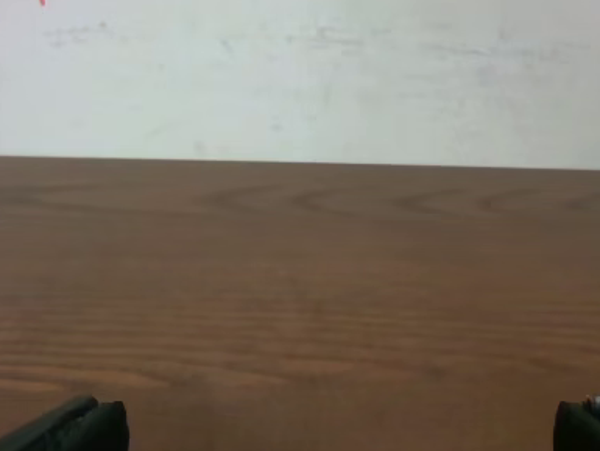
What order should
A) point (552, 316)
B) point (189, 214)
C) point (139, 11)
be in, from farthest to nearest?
point (139, 11)
point (189, 214)
point (552, 316)

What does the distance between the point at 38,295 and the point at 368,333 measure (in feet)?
0.80

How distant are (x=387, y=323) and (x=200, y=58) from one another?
0.36 meters

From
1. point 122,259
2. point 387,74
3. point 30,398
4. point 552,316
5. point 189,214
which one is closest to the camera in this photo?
point 30,398

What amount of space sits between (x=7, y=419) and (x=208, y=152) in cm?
37.6

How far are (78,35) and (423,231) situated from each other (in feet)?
1.32

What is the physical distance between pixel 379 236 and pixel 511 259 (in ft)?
0.41

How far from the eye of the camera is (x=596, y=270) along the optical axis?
0.44m

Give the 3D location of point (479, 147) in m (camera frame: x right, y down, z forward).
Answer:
(0.225, -0.098, 0.622)

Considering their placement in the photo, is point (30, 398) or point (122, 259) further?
point (122, 259)

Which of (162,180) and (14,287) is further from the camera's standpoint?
(162,180)

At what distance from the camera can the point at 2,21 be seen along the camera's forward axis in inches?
21.12

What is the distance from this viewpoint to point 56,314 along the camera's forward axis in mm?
369

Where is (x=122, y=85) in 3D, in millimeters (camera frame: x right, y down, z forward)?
(-189, -151, 569)

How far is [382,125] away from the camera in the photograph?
603 mm

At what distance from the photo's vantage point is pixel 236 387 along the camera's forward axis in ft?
1.03

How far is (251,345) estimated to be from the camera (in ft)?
1.13

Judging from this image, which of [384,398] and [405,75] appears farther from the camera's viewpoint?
[405,75]

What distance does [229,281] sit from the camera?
409mm

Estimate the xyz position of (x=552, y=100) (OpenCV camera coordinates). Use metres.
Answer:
(0.308, -0.153, 0.597)

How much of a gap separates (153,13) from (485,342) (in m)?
0.45

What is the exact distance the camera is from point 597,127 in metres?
0.62

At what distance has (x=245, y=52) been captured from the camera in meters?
0.56
